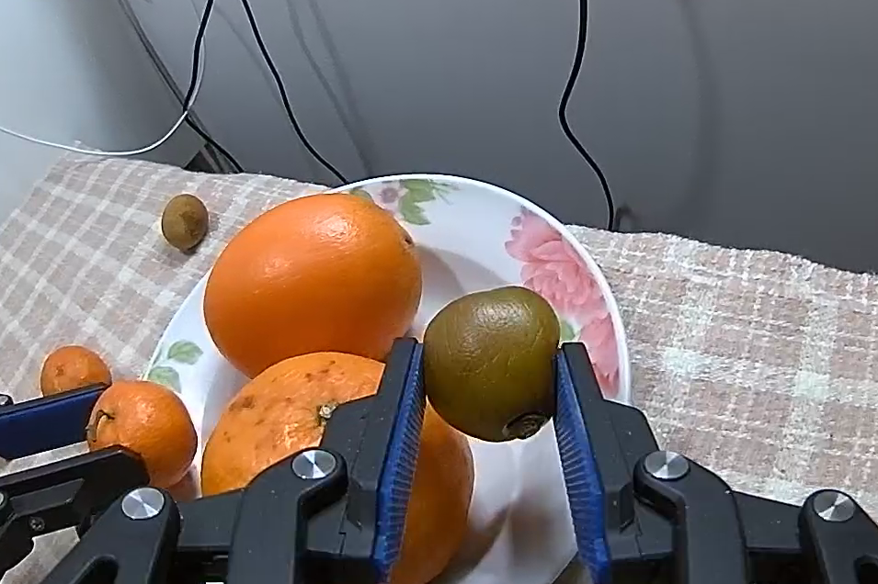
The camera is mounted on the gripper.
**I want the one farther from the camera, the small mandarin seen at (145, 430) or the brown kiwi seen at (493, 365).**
the small mandarin

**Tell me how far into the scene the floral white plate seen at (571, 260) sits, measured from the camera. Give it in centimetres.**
17.9 centimetres

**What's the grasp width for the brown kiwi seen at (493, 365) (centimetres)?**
2.7 centimetres

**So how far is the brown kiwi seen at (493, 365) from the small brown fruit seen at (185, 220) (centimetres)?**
23.6 centimetres

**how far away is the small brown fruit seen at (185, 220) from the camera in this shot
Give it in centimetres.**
27.7 centimetres

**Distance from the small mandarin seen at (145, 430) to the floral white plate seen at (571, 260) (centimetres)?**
14.4 centimetres

